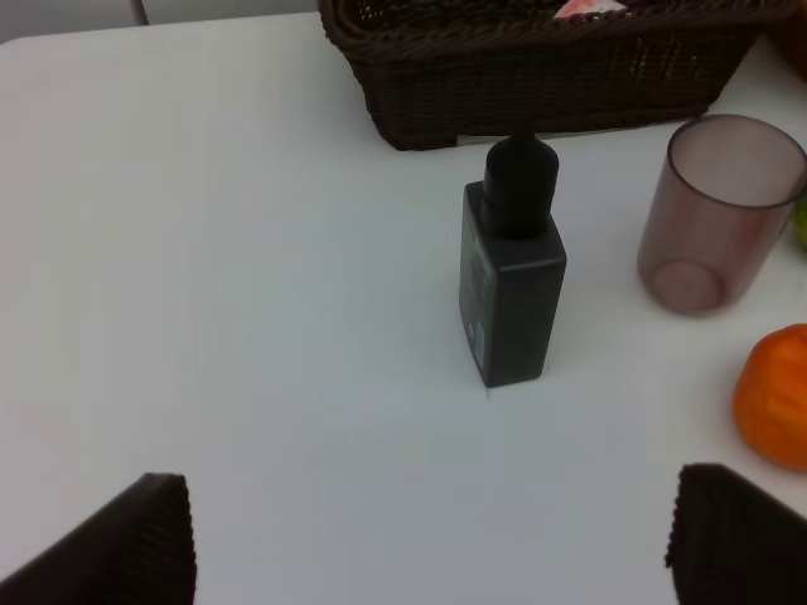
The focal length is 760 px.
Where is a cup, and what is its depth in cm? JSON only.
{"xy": [719, 213], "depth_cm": 37.7}
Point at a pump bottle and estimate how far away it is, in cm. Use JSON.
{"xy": [512, 276], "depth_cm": 35.0}
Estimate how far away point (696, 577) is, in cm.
10.1
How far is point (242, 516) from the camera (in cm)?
38.4
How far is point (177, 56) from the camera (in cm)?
64.1
